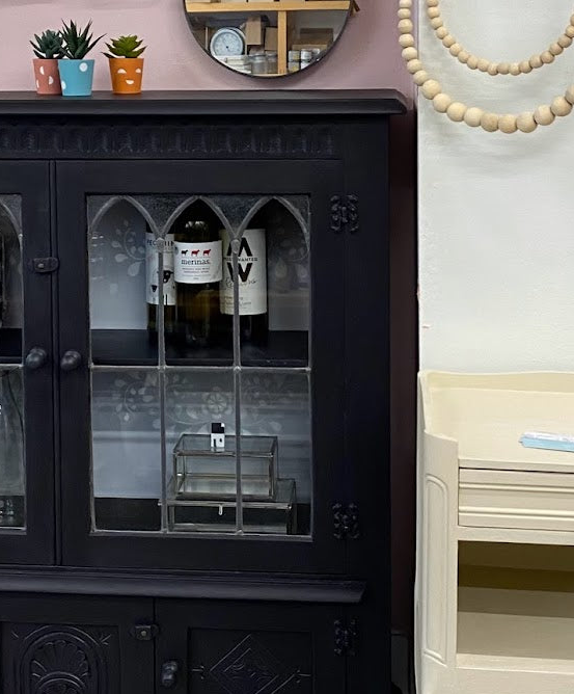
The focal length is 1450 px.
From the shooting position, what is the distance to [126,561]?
254 centimetres

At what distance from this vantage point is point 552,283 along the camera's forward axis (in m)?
2.36

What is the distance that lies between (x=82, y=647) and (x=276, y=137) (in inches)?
38.1

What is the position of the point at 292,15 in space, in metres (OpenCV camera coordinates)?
(0.01, -0.63, 2.73)

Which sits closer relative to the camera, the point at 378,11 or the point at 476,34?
the point at 476,34

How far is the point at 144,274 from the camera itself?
8.25 feet

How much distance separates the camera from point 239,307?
250 cm

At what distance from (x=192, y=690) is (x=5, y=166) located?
978 millimetres

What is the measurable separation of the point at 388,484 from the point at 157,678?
0.54 m

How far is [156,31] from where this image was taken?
2809 millimetres

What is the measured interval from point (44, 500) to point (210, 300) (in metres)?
0.46

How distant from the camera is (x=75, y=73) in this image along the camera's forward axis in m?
2.61

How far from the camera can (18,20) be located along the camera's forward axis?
2836mm

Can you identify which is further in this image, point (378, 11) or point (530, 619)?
point (378, 11)

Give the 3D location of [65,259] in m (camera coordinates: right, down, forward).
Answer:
(-0.38, -0.15, 2.48)

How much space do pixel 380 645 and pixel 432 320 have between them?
1.91ft

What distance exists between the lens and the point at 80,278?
2483mm

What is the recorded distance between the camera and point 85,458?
2.52m

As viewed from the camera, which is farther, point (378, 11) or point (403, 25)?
point (378, 11)

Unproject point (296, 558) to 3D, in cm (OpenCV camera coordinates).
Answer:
(2, 37, 252)

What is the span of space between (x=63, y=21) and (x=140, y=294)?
66 cm
